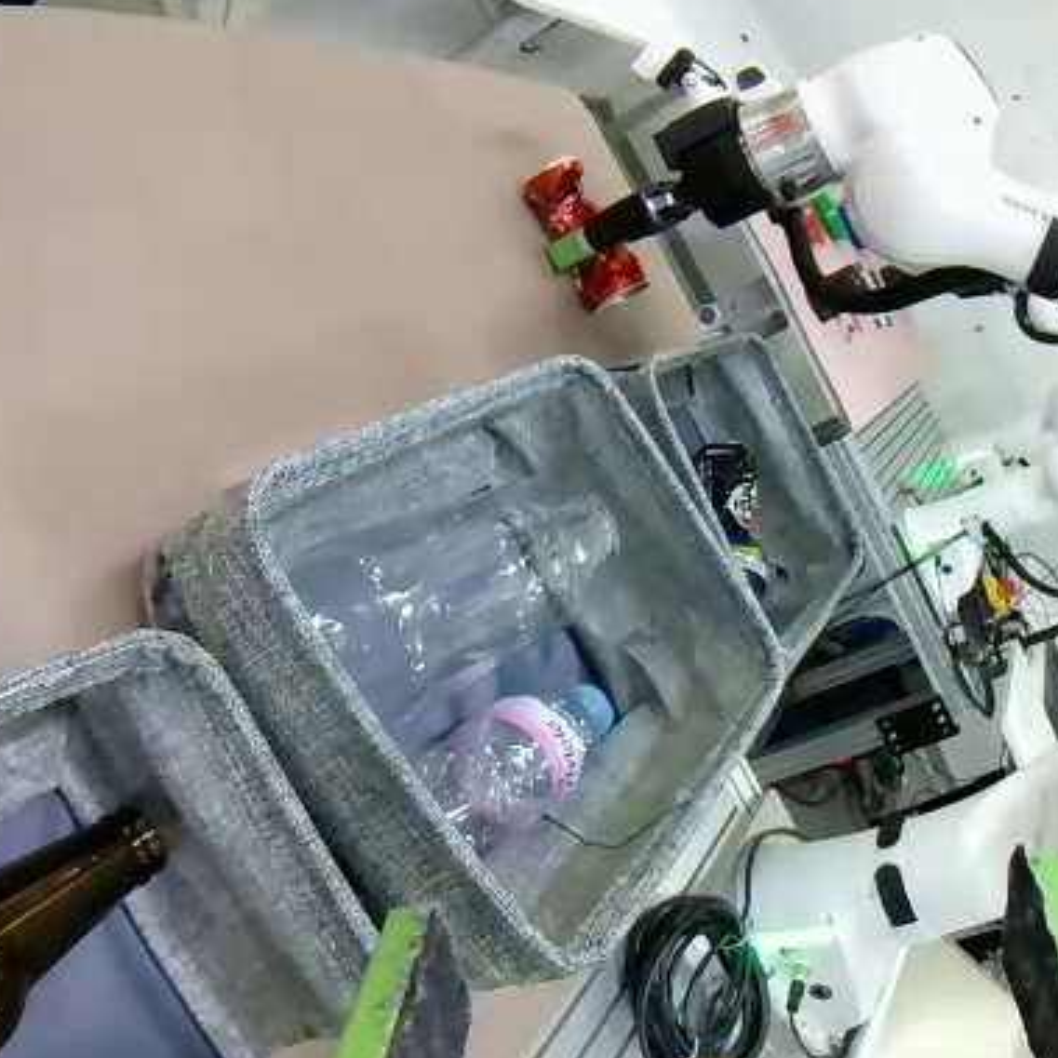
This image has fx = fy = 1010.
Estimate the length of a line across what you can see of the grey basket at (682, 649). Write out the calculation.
Physical span ≈ 22.1 cm
Opposite edges: (338, 442), (664, 871)
Span in the image = √((664 - 338)² + (871 - 442)²) = 539 px
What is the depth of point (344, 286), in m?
0.534
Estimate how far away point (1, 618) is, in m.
0.309
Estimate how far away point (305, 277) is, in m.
0.507
